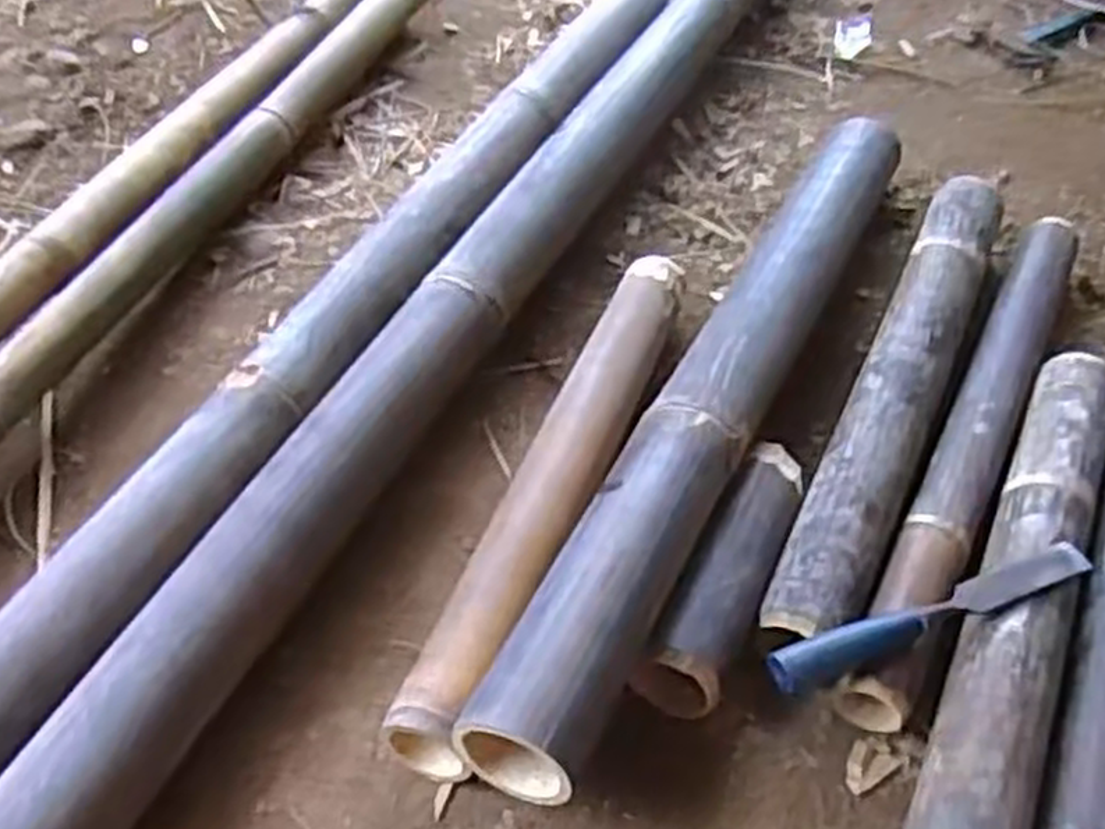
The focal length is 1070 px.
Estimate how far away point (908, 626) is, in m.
0.679
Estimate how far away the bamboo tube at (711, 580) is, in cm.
73.0
